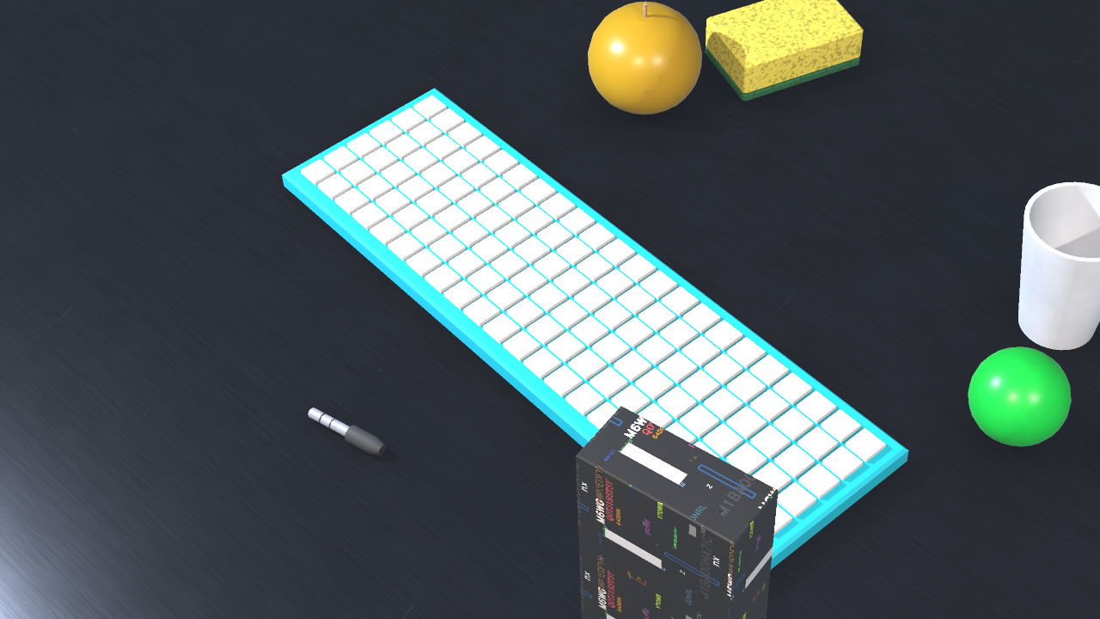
The cup at (1056, 276) — depth? I need it in metres. No need to be exact. Leave out the unit. Answer: 1.03
If you measured straight from the keyboard at (585, 309) to the sponge at (782, 44) with a ruler, what would you get? I need it in metres. No need to be exact. Leave out the unit. Answer: 0.27
please estimate depth for the surface at (240, 115)
I need it in metres. No need to be exact. Leave out the unit. Answer: 1.26
The cup at (1056, 276) and the ball at (1019, 396): distance? I need it in metres. No need to be exact. Leave out the unit. Answer: 0.08
Is the separation between the ball at (1019, 396) and the camera under 0.41 m? Answer: nope
